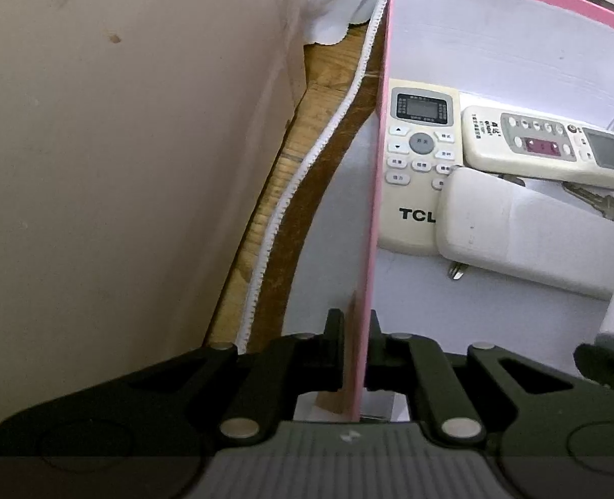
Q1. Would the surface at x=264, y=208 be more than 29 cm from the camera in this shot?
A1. No.

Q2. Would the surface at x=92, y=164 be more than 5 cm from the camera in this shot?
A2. Yes.

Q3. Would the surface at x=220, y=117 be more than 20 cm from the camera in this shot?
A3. No.

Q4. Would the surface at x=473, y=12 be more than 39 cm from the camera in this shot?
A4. No.

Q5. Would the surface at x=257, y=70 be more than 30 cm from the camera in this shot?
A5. No.

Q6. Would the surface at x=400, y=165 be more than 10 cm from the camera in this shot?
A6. Yes.

